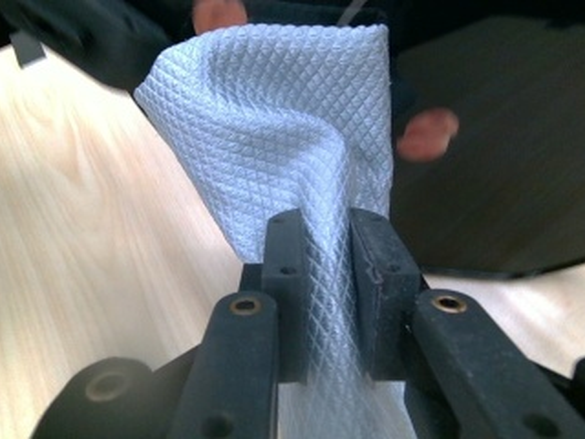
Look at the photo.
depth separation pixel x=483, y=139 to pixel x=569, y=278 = 2.1 inches.
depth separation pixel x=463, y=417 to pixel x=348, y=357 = 1.3 inches.
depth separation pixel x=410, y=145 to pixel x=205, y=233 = 3.5 inches.
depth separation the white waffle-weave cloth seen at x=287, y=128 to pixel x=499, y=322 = 2.7 inches.
